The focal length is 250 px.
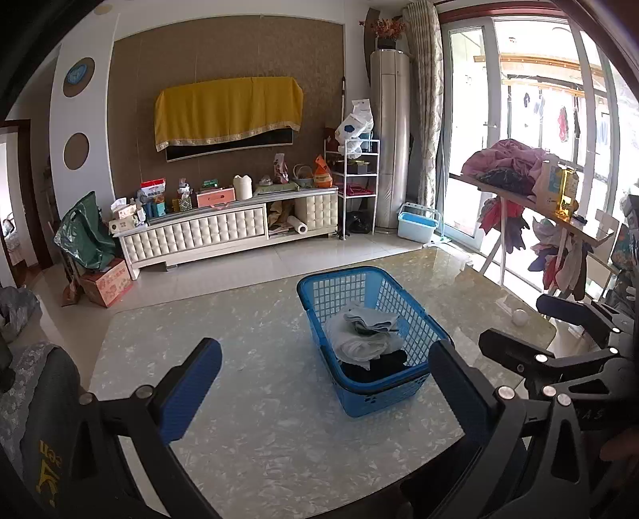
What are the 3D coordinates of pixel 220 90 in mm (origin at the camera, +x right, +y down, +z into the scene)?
(-726, -1265, 1302)

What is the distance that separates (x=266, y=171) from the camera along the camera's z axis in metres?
1.77

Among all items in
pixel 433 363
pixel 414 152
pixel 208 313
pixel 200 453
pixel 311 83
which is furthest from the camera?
pixel 414 152

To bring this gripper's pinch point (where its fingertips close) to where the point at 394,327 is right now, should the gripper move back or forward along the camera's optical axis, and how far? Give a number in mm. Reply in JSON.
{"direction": "forward", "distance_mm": 228}

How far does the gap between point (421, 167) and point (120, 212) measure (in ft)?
7.54

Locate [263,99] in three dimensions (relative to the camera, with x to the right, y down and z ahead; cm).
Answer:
(-43.5, -124.0, 146.6)

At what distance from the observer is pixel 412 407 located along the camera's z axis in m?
0.34

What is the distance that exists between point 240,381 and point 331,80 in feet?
7.08

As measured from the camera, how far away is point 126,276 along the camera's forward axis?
1277 mm

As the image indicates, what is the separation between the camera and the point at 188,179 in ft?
5.10

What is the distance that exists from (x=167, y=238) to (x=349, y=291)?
4.782ft

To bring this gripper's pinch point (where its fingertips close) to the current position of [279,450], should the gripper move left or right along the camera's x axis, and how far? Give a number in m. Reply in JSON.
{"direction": "left", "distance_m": 0.061}

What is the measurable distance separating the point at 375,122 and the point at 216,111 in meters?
1.23

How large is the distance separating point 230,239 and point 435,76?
208.0cm

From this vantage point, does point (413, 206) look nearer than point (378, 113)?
No

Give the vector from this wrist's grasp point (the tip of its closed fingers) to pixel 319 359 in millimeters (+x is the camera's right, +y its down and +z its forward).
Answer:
(-5, 137, 305)

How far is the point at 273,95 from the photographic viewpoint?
4.847 feet

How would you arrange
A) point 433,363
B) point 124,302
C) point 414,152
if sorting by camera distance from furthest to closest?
point 414,152 > point 124,302 > point 433,363

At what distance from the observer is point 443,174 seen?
6.074ft

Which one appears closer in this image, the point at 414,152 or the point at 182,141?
the point at 182,141

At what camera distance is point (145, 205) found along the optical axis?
1260mm

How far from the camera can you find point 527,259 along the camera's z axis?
1.36 meters

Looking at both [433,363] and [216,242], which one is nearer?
[433,363]

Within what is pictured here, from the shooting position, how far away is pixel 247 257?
1.68 m

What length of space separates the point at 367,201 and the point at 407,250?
0.62 metres

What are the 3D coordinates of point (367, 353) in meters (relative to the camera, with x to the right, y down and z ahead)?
(0.064, 0.122, 0.332)

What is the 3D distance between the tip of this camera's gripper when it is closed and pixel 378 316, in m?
0.26
